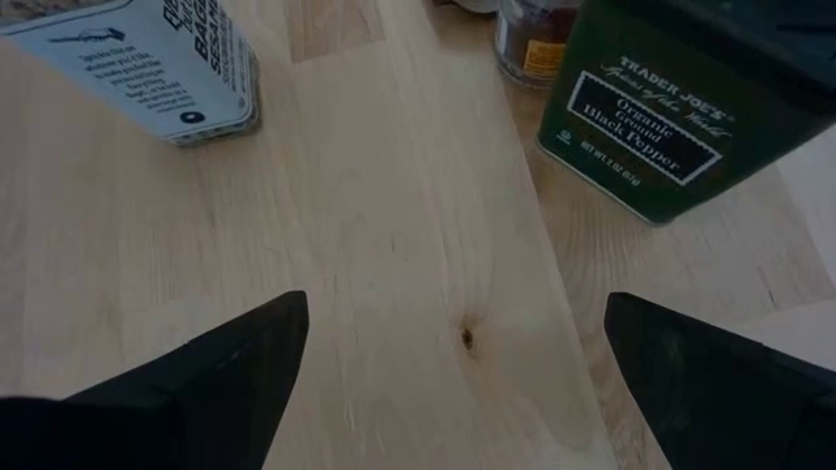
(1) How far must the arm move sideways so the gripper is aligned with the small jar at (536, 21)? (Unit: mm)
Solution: Right 28 millimetres.
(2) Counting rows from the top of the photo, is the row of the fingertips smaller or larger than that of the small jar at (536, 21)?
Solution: Larger.
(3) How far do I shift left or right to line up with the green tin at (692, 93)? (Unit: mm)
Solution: Right 53 millimetres.
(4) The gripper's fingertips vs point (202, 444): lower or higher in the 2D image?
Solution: Higher.
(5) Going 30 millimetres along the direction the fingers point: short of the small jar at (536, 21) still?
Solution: Yep.
